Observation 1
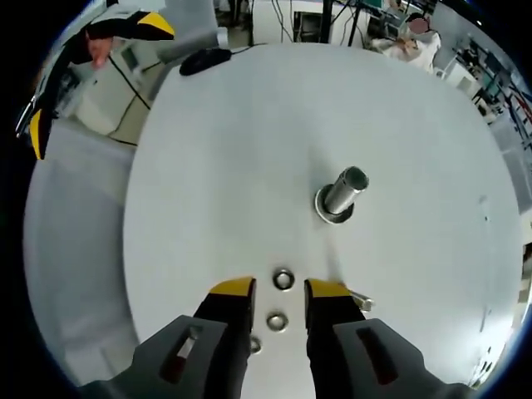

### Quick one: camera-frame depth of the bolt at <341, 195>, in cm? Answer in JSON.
{"estimate_cm": 11.3}

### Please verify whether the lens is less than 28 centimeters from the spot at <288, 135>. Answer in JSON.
{"estimate": true}

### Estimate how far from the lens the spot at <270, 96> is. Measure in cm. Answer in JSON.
{"estimate_cm": 21.4}

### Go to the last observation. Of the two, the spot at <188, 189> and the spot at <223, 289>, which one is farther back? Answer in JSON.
{"estimate": "spot at <188, 189>"}

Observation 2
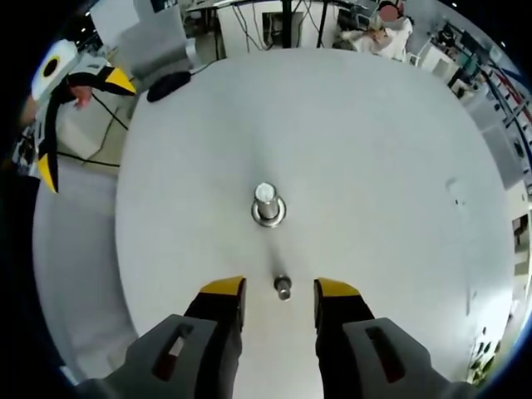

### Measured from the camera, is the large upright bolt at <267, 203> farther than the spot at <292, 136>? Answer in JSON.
{"estimate": false}

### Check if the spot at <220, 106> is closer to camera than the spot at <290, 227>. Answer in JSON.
{"estimate": false}

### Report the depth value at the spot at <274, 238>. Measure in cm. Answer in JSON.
{"estimate_cm": 19.0}

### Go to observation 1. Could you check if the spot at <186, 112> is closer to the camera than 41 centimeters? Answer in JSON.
{"estimate": true}

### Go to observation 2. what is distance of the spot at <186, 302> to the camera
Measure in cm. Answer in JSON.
{"estimate_cm": 16.8}

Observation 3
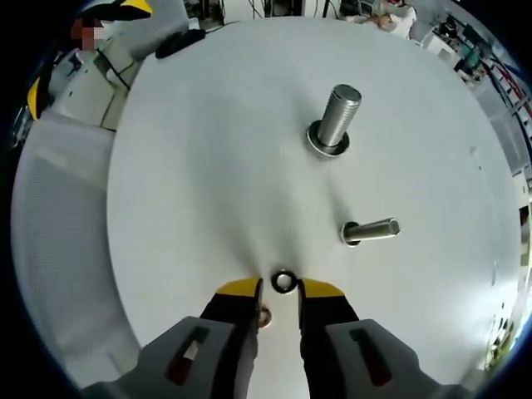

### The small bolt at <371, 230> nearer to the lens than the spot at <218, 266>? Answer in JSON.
{"estimate": true}

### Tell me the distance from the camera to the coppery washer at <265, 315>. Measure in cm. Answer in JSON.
{"estimate_cm": 11.7}

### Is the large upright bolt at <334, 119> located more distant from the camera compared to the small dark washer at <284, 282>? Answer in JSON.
{"estimate": false}

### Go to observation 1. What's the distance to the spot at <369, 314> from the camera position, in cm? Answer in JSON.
{"estimate_cm": 12.8}

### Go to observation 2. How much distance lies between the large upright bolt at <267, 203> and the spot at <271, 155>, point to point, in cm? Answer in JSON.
{"estimate_cm": 10.6}

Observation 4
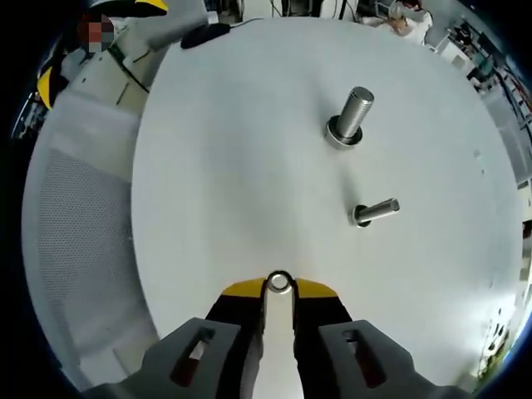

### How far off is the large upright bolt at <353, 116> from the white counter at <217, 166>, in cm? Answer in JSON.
{"estimate_cm": 13.2}

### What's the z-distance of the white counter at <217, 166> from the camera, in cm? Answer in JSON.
{"estimate_cm": 16.4}

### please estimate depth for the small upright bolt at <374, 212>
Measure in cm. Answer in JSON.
{"estimate_cm": 11.3}

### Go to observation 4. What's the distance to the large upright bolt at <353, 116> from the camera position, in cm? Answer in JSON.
{"estimate_cm": 11.9}

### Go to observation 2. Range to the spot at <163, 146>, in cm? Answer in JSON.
{"estimate_cm": 23.4}

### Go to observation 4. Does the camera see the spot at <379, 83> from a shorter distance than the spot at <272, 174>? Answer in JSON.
{"estimate": false}

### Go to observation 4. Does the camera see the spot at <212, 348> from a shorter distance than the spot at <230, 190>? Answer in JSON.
{"estimate": true}

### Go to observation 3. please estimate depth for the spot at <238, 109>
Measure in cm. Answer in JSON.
{"estimate_cm": 16.0}

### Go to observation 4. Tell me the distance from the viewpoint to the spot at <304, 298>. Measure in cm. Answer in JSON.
{"estimate_cm": 8.1}

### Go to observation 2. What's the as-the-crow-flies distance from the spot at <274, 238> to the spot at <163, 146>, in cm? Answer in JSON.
{"estimate_cm": 22.5}

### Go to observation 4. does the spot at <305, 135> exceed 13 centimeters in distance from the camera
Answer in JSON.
{"estimate": true}

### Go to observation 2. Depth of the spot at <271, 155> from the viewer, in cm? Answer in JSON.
{"estimate_cm": 22.1}

